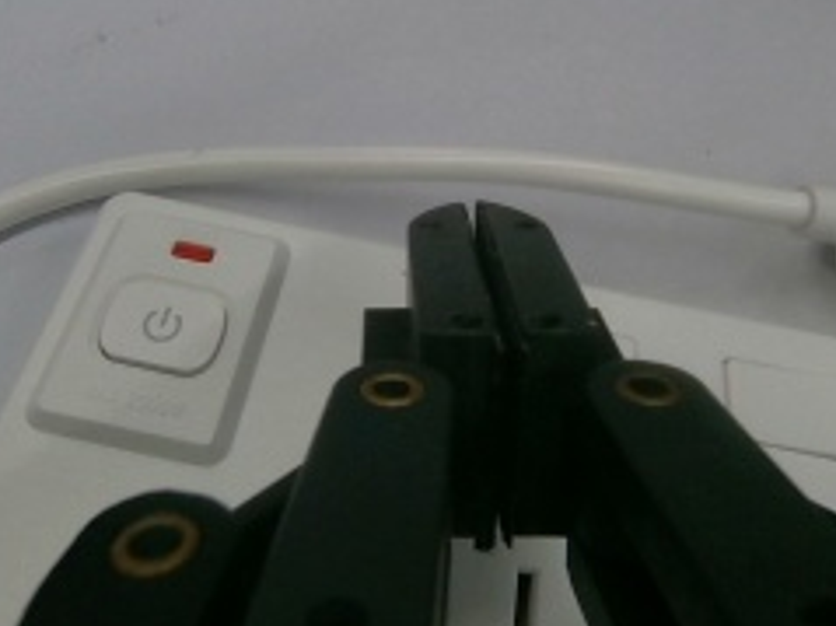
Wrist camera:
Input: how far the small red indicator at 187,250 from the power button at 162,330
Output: About 1.4 centimeters.
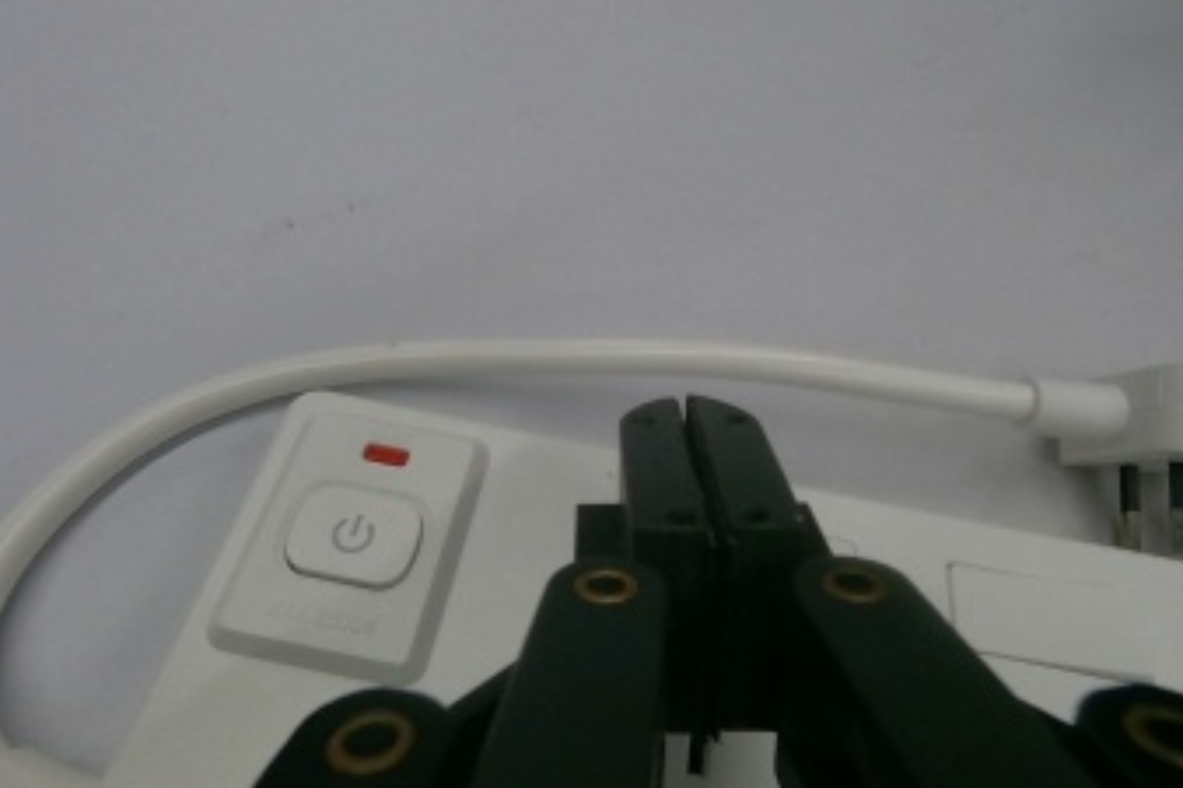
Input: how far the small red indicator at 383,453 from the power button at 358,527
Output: About 1.2 centimeters.
